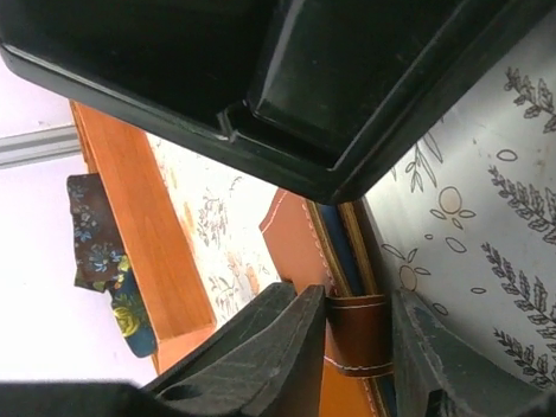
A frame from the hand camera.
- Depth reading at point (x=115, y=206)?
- 46 cm
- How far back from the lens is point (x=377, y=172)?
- 9 cm
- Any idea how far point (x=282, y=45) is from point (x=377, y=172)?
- 3 cm
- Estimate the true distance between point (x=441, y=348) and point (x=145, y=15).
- 8 cm
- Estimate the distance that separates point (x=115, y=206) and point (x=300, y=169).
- 39 cm
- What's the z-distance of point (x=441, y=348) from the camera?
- 9 cm
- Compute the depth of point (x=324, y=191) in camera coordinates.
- 10 cm
